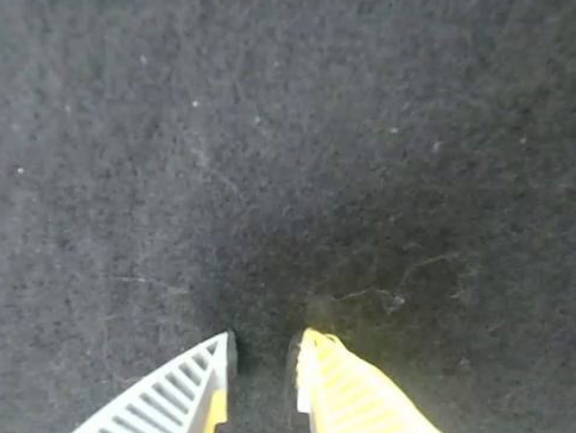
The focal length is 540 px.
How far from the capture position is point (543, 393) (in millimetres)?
144

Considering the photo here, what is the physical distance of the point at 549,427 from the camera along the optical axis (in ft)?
0.489

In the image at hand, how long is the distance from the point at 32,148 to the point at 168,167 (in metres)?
0.030

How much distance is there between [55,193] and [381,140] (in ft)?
0.243

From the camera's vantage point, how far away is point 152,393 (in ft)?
0.315

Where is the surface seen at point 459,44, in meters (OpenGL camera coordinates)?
(0.033, 0.033, -0.107)

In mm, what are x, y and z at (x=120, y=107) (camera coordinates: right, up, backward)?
(-36, 23, -113)

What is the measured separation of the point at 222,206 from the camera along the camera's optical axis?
0.122 metres

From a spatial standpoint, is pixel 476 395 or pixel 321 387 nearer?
pixel 321 387

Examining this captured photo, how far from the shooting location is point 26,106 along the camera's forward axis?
113 mm

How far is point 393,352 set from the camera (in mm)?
138

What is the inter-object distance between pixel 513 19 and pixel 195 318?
95mm

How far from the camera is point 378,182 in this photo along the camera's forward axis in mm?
119

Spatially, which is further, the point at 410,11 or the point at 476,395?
the point at 476,395

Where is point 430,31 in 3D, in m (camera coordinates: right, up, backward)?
(0.027, 0.035, -0.107)

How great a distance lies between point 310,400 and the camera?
0.343 feet

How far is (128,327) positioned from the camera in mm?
136

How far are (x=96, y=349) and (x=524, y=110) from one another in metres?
0.116

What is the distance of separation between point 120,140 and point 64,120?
1.2 cm
